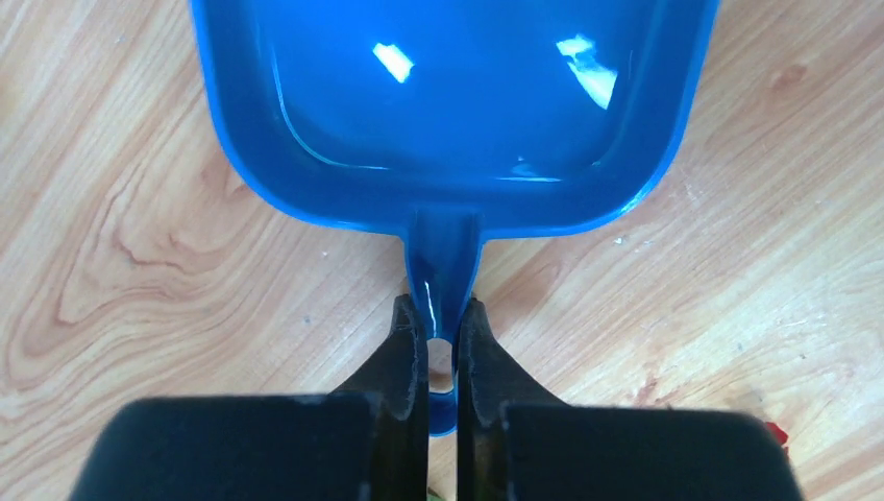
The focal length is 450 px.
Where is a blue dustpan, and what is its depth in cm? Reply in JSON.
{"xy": [449, 124], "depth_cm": 13.1}
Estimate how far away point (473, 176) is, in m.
0.14
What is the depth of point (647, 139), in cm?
11.9
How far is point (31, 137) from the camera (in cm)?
13.7
